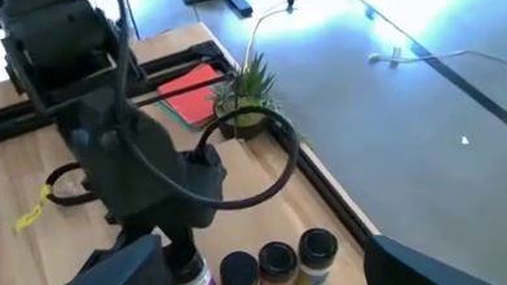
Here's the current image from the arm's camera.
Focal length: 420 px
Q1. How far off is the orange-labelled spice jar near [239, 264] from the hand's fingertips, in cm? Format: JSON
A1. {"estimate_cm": 36.0}

